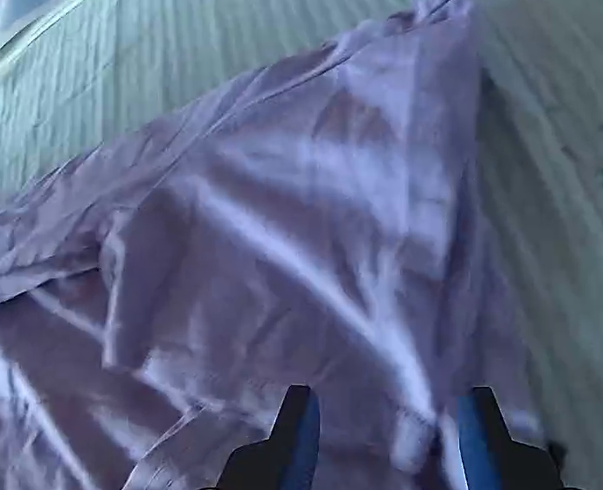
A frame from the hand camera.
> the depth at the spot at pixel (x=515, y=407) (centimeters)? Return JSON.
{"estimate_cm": 14.0}
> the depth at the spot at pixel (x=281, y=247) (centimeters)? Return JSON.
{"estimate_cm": 17.2}
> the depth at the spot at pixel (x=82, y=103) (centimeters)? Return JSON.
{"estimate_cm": 28.9}
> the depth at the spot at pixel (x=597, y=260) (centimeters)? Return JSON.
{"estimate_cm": 15.0}
